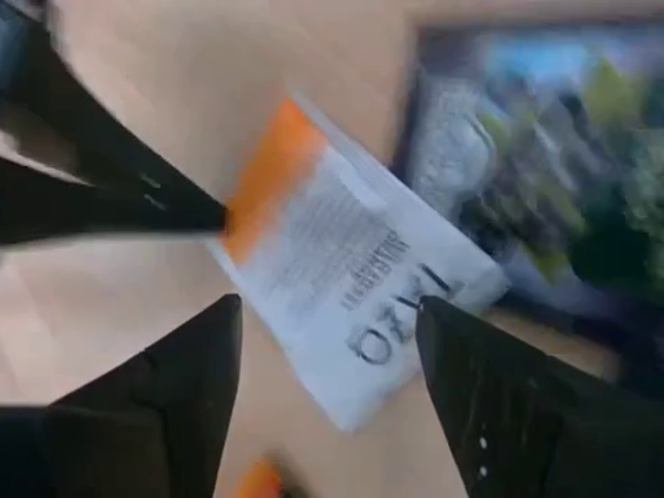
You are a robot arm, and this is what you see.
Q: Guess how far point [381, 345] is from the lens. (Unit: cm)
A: Approx. 12.6 centimeters
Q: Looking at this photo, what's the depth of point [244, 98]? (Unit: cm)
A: Approx. 15.2 centimeters
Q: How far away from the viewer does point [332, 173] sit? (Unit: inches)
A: Approx. 5.3 inches
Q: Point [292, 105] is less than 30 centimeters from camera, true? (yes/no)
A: Yes
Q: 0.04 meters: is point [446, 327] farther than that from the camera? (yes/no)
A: Yes
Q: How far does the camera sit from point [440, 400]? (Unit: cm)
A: Approx. 9.7 centimeters
